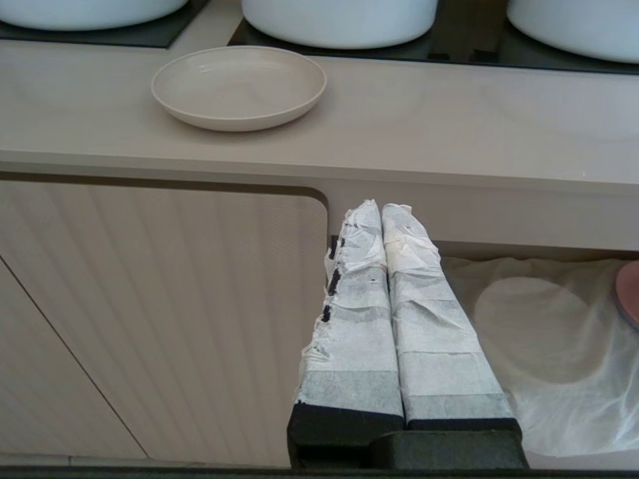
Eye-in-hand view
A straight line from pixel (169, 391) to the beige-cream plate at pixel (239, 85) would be 0.536 metres long.
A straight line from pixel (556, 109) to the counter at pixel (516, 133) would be 0.092 metres long.
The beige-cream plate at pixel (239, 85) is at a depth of 0.546 metres.
